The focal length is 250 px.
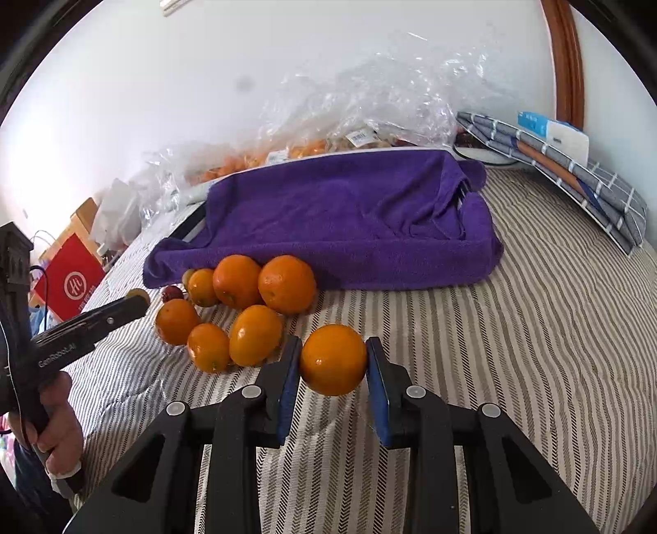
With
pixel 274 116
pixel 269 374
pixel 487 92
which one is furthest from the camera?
pixel 274 116

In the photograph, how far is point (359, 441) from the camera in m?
0.108

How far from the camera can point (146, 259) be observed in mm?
242

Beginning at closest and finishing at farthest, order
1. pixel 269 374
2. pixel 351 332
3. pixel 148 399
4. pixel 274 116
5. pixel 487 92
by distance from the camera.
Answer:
pixel 269 374 < pixel 351 332 < pixel 148 399 < pixel 487 92 < pixel 274 116

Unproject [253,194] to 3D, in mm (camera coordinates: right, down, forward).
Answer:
(-119, -127, 352)

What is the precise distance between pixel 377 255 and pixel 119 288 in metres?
0.381

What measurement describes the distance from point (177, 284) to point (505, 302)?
314 millimetres

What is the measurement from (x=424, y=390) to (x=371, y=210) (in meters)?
0.197

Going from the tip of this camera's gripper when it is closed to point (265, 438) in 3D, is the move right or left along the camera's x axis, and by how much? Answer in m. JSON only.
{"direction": "left", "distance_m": 0.021}

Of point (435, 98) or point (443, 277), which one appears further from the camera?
point (435, 98)

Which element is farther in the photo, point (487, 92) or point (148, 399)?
point (487, 92)

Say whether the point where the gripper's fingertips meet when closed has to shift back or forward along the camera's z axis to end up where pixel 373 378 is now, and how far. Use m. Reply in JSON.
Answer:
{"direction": "back", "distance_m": 0.037}

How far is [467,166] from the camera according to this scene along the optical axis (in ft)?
0.851

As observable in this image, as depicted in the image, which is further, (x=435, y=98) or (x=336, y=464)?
(x=435, y=98)

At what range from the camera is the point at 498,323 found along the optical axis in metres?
0.137

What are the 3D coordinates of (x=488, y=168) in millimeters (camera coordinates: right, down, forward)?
(227, -163, 296)

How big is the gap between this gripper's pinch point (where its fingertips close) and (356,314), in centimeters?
4.4

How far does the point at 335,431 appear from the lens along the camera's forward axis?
4.52 inches

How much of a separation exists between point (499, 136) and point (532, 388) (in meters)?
0.325

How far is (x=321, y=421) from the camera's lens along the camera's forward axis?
0.395 feet

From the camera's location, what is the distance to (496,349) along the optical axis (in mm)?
126

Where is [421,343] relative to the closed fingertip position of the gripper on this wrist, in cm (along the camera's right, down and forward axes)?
(5.2, 0.2, 1.4)

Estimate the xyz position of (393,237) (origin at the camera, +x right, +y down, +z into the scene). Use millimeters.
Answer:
(50, -35, 206)

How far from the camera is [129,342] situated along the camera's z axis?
197 millimetres

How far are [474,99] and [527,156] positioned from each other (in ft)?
0.341

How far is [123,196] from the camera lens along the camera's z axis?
0.460m

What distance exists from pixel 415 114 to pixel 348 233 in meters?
0.257
